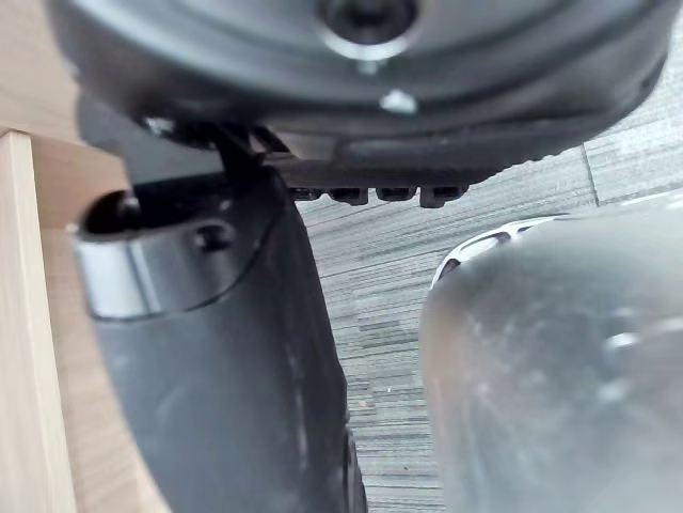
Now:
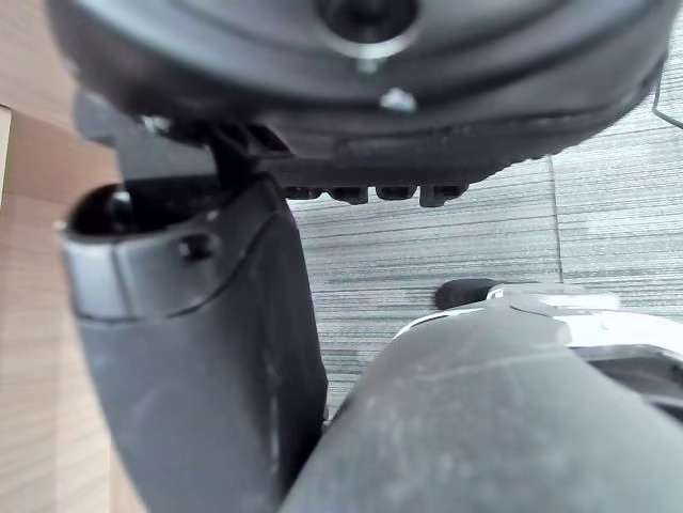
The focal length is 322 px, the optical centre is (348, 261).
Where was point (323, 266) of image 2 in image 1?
[349, 250]
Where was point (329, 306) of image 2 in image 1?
[362, 288]
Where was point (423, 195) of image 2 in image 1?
on the gripper
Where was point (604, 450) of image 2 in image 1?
out of view
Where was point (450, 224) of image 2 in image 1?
hidden
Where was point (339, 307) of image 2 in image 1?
[373, 287]
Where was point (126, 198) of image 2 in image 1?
on the gripper
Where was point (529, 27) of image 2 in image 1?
on the gripper
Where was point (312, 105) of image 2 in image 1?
on the gripper
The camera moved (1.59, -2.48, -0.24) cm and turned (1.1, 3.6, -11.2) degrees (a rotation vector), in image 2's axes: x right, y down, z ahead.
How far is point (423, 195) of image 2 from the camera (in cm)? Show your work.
In image 1: it moves with the camera, so can't triangulate
Depth by eye ~ 10.1 cm
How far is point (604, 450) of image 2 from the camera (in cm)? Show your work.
In image 1: out of view, so can't triangulate
Depth by eye ~ 4.5 cm
